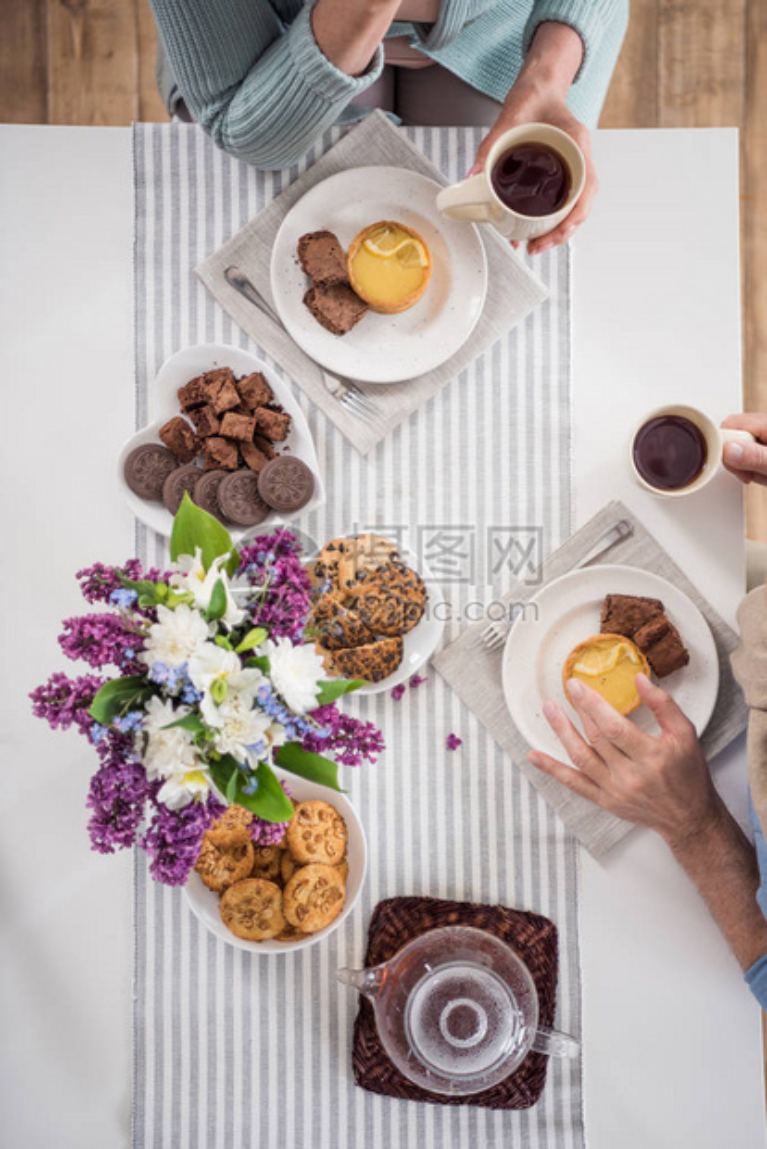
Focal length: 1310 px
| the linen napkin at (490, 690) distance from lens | 1219 millimeters |
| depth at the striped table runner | 1217 millimeters |
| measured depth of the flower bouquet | 886 millimeters |
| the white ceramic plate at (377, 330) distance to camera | 1209 millimeters |
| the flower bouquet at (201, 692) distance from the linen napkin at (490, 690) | 402 millimeters |
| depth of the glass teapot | 1106 millimeters |
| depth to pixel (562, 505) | 1234 millimeters |
